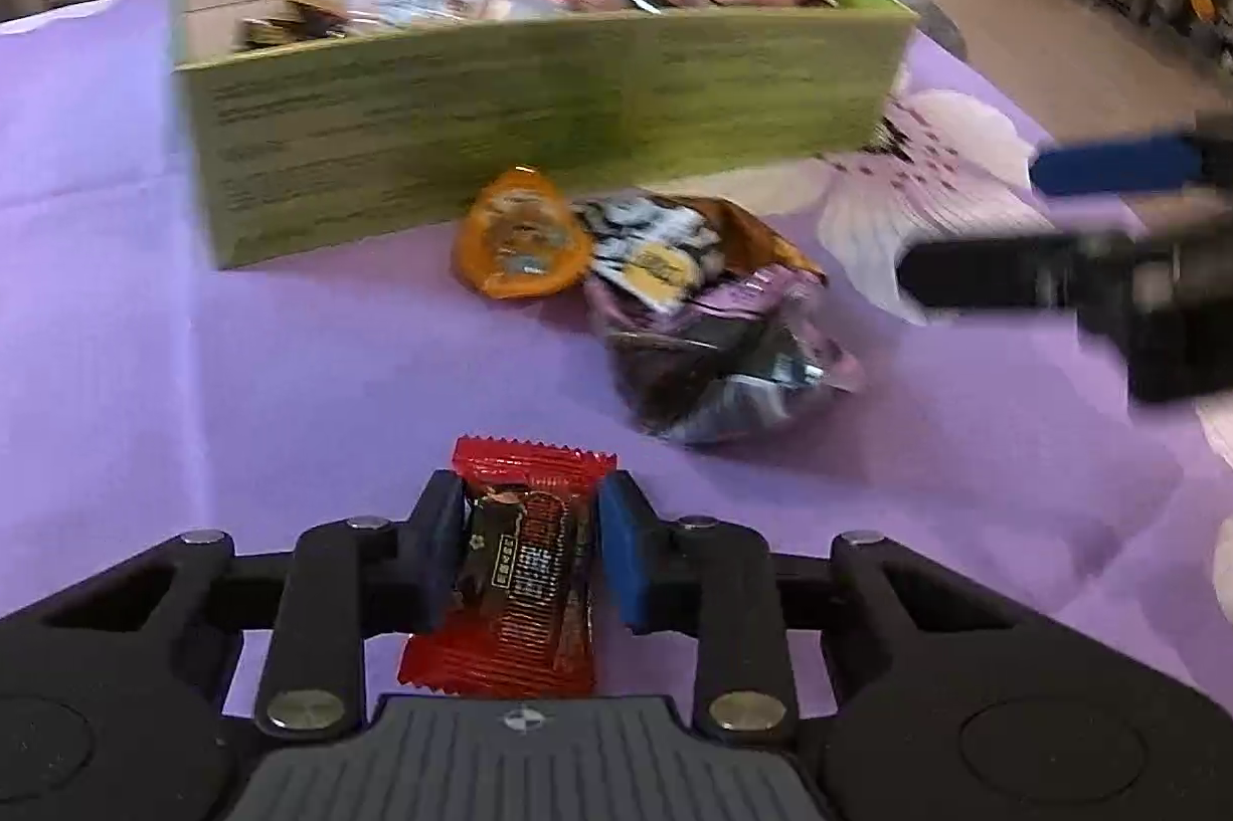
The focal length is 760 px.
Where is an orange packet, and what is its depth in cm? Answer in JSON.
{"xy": [520, 240], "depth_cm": 21.7}
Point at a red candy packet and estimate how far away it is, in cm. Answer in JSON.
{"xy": [514, 575], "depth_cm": 13.7}
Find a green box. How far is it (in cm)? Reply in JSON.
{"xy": [545, 114], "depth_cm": 22.8}
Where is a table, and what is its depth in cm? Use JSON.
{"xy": [72, 346], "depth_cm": 18.5}
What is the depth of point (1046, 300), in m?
0.110
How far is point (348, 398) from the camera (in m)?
0.186
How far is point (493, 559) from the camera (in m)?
0.139
